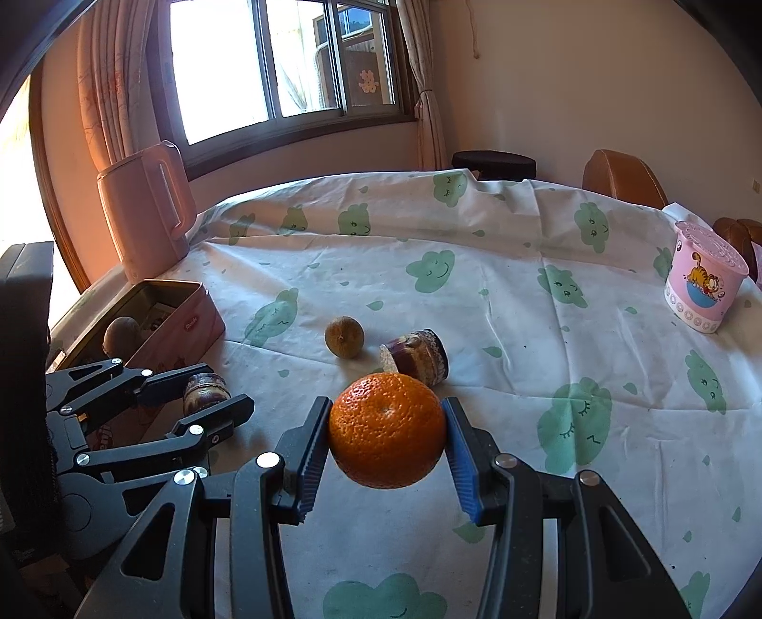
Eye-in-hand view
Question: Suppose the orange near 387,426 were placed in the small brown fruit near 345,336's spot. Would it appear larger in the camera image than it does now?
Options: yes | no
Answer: no

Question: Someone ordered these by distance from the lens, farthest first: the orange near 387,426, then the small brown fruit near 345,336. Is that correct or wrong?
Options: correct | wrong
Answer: wrong

